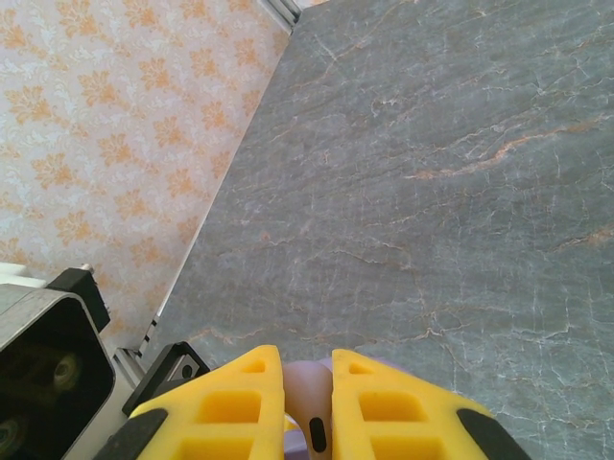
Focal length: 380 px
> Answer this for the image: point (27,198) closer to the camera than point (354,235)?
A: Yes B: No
B
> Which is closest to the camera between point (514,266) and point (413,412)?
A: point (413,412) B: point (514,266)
A
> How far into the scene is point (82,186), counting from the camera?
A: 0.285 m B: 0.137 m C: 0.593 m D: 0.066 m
C
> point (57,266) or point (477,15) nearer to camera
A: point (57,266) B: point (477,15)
B
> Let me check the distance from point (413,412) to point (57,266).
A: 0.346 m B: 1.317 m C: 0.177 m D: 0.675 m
D
